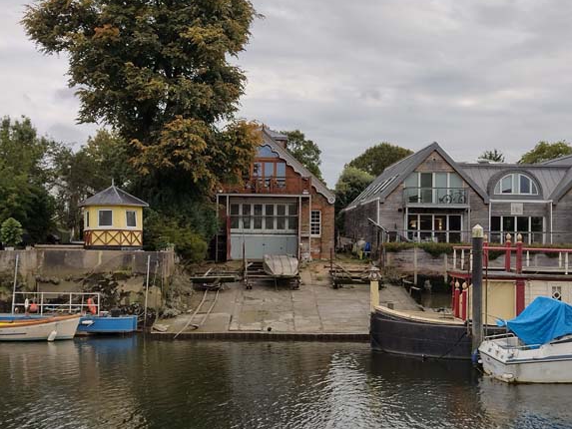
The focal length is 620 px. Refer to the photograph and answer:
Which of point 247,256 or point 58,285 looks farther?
point 247,256

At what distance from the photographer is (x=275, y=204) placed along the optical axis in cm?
3927

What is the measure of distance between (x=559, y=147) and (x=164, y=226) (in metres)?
47.9

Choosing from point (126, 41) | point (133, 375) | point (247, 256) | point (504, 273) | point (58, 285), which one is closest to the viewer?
point (133, 375)

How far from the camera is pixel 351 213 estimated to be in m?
51.8

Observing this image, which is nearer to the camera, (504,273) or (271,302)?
(504,273)

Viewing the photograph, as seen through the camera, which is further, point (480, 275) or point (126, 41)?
point (126, 41)

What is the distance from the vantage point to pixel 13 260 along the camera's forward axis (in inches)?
1053

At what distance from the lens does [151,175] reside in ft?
109

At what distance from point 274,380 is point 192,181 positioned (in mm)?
17565

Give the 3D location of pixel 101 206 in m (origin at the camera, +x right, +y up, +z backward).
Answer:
(-8.32, 0.38, -28.21)

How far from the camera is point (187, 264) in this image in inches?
1289

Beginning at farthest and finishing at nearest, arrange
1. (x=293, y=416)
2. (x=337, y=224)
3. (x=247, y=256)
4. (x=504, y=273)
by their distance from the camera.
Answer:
1. (x=337, y=224)
2. (x=247, y=256)
3. (x=504, y=273)
4. (x=293, y=416)

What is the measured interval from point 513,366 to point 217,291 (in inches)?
635

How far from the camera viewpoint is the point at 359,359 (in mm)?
20731

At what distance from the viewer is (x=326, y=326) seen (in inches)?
993

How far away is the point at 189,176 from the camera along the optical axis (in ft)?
108

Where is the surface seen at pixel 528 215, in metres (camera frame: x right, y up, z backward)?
(16.04, -0.10, -40.89)

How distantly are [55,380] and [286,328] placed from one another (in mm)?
9625

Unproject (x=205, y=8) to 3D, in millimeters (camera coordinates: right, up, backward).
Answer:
(-4201, 10718, -32512)

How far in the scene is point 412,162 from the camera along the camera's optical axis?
40822 millimetres

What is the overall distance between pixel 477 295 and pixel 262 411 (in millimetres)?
8346

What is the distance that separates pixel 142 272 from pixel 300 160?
3967 cm
